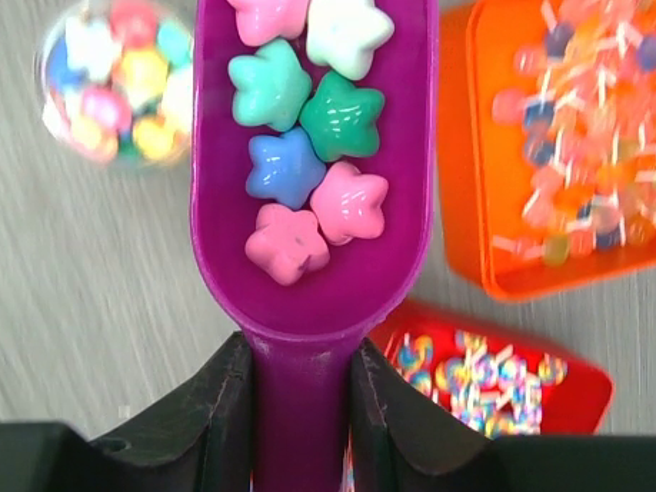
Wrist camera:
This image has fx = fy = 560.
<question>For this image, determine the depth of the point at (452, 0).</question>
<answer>Approximately 364 mm.</answer>
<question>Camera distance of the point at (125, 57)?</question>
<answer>Roughly 245 mm.</answer>
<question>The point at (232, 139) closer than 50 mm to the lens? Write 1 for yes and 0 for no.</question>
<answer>0</answer>
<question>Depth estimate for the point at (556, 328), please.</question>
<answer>I'd say 445 mm.</answer>
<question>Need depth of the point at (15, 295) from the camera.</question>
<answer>328 mm from the camera.</answer>
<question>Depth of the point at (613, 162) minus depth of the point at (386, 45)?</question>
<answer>The point at (613, 162) sits 270 mm further back.</answer>
